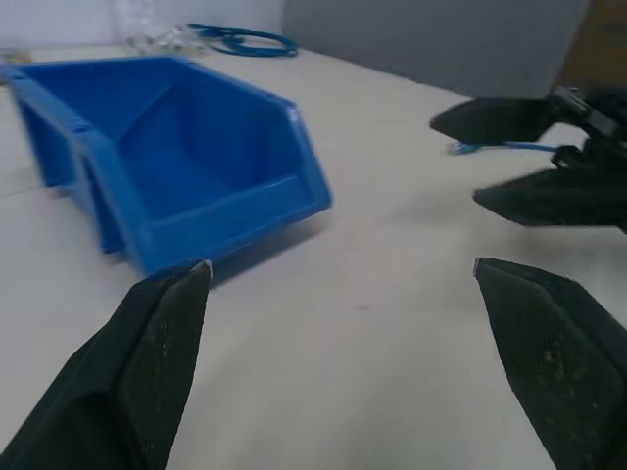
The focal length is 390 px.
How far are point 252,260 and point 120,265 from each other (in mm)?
69

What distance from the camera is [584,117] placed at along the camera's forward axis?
212 mm

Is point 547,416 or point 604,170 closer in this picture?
point 547,416

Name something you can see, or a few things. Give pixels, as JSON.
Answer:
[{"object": "bin", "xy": [187, 157]}]

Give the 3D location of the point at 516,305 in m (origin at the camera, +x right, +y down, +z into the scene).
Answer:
(0.044, 0.015, 0.082)

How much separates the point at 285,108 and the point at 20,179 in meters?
0.191

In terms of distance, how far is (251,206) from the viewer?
0.206 metres

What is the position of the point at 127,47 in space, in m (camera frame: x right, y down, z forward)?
(-0.339, -0.346, 0.697)

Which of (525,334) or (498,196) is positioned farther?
(498,196)

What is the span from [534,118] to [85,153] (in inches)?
9.67

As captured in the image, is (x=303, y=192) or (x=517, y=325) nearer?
(x=517, y=325)

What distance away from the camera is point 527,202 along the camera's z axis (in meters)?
0.188

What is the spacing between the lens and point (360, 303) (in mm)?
205

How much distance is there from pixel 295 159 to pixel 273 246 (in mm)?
56

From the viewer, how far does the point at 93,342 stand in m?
0.062

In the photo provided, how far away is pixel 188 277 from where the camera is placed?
85mm

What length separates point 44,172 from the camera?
10.23 inches

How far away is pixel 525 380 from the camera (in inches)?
3.11
